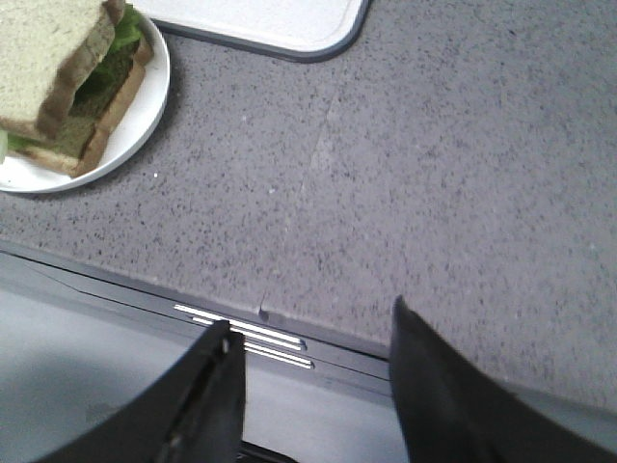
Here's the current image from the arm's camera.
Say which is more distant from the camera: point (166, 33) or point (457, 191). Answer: point (166, 33)
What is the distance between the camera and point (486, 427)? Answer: 67 mm
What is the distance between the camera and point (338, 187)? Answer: 344 mm
